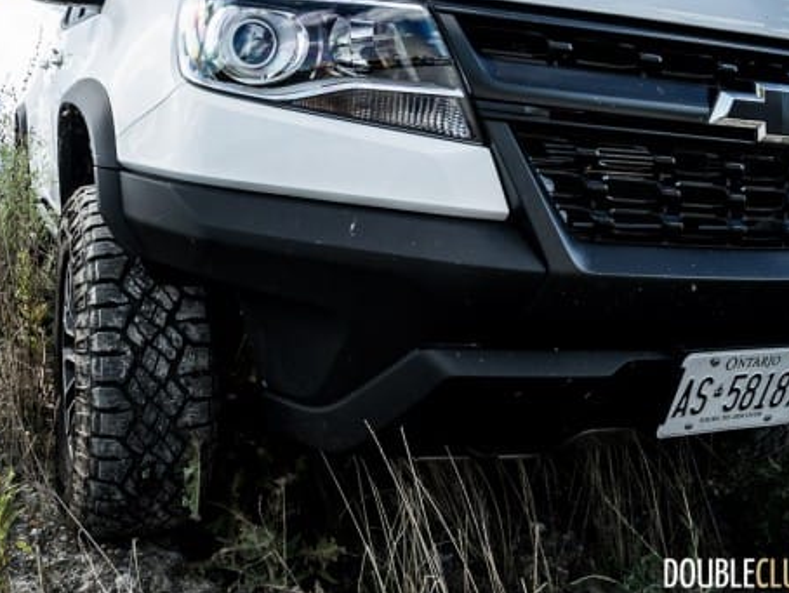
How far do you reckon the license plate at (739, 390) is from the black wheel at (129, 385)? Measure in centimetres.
110.3 cm
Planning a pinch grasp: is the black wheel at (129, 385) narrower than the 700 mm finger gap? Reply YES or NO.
YES
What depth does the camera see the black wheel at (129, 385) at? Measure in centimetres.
168.3 cm
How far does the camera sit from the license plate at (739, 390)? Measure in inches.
63.1 in
